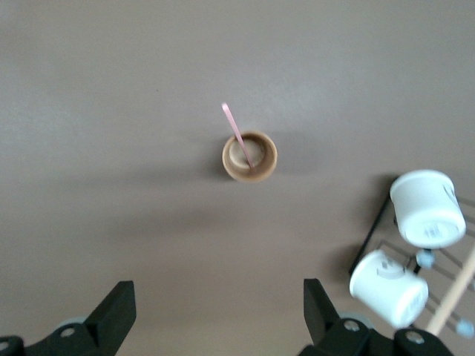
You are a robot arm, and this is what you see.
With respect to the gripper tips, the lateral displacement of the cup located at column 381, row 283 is 24 centimeters to the right.
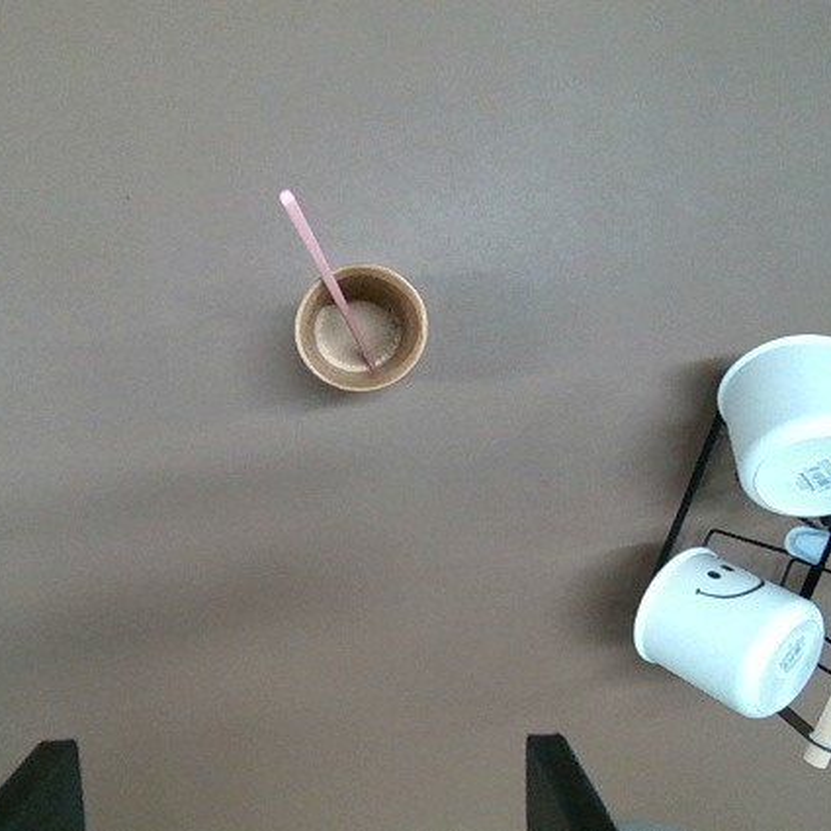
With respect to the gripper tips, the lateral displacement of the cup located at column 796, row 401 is 28 centimeters to the right.
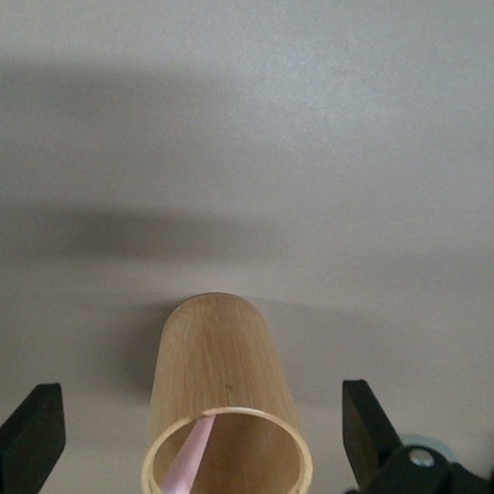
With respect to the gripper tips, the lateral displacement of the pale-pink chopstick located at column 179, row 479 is 1 centimeter to the left.
